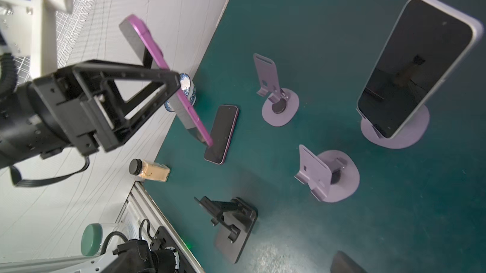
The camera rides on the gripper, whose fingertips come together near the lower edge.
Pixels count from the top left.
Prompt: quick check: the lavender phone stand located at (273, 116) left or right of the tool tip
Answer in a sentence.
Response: To bring the tool in line with the lavender phone stand located at (273, 116), nudge it right.

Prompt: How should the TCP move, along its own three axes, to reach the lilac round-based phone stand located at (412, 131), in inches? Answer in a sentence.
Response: Using the gripper's own axes, the move from the fingertips to the lilac round-based phone stand located at (412, 131) is 10.9 in to the right, 1.0 in down and 9.0 in forward.

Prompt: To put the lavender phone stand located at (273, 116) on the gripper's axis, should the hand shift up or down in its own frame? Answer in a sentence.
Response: To aim directly at the lavender phone stand located at (273, 116), the end effector must shift, in its own frame, down.

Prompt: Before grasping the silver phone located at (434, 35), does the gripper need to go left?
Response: nope

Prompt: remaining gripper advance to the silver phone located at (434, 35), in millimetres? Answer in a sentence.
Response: Counting only the direction the gripper points, the silver phone located at (434, 35) is ahead of the jaw tips by 151 mm.

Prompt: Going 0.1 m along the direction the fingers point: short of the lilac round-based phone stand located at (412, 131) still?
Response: yep

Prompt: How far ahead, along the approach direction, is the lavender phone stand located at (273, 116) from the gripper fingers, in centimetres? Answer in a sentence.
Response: Ignoring sideways offset, the lavender phone stand located at (273, 116) is ahead of the fingertips along the approach axis by 38.3 cm.

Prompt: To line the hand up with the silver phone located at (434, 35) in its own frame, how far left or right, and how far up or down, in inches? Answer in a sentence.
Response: In the gripper frame, pointing the fingers straight at the silver phone located at (434, 35) calls for a shift of 7.4 in to the right and 3.7 in up.

